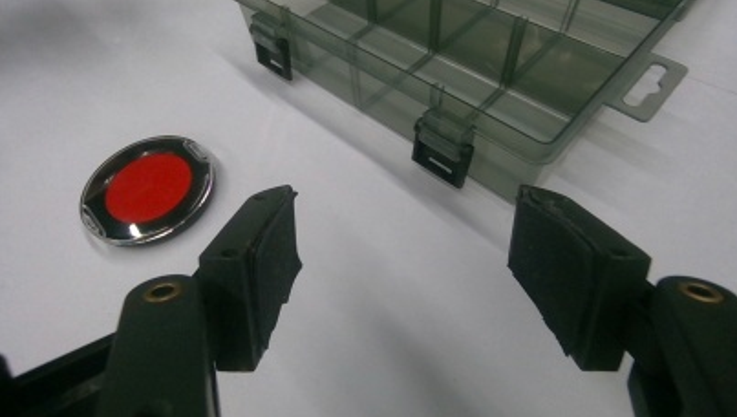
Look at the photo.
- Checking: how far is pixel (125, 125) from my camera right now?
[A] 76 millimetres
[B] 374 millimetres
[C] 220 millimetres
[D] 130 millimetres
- C
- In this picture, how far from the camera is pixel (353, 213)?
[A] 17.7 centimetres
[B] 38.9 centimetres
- A
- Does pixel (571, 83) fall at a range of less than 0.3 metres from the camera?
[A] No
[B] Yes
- B
